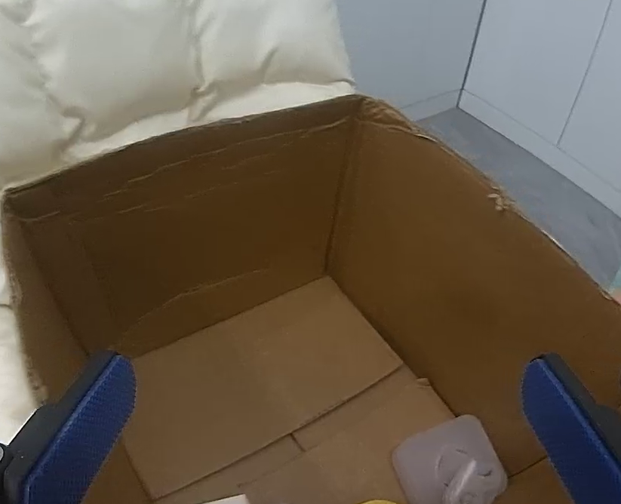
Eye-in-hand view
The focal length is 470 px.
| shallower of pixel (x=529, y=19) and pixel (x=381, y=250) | pixel (x=381, y=250) |
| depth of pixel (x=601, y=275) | 109.6 cm |
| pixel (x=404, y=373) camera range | 42.0 cm |
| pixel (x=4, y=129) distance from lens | 32.4 cm |
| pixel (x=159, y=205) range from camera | 31.4 cm |
